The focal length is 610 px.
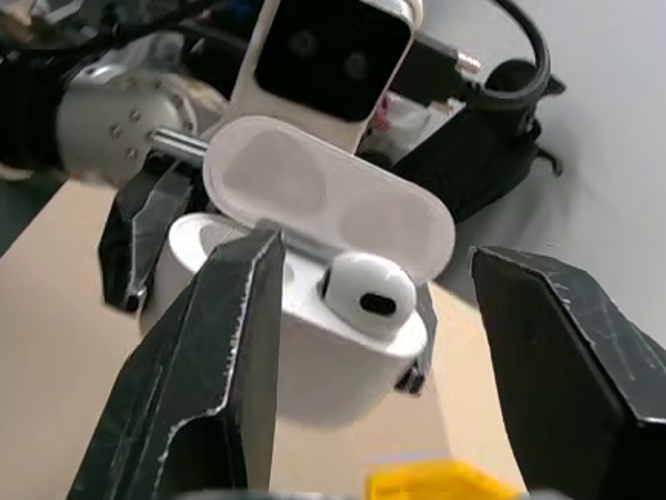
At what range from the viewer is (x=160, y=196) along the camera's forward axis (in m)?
0.169

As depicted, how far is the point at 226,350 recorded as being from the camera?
6.5 cm

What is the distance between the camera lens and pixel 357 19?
0.548 feet

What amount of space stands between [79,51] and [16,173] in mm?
77

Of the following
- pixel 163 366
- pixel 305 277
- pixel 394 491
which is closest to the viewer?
pixel 163 366

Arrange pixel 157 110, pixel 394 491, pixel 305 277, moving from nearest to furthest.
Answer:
1. pixel 305 277
2. pixel 157 110
3. pixel 394 491

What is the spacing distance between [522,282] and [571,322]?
0.013 metres

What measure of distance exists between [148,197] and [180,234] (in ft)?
0.139

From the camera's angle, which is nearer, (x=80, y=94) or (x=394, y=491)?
(x=80, y=94)

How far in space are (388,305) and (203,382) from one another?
7.3 cm

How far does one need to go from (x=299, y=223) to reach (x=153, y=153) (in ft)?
0.266

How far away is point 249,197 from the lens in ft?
0.498

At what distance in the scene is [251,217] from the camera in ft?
0.494

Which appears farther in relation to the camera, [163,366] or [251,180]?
[251,180]

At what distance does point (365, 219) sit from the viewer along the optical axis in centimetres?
15.8

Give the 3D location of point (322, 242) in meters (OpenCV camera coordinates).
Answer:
(-0.003, -0.002, 0.155)

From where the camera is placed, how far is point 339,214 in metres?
0.156

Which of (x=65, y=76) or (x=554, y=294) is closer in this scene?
(x=554, y=294)

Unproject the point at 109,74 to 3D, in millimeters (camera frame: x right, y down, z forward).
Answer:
(-104, -82, 279)

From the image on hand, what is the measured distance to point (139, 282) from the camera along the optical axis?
131 mm

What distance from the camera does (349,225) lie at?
0.515ft

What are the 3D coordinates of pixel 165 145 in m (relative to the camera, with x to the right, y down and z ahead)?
(-0.058, -0.037, 0.211)

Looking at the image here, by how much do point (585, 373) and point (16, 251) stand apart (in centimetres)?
39.9
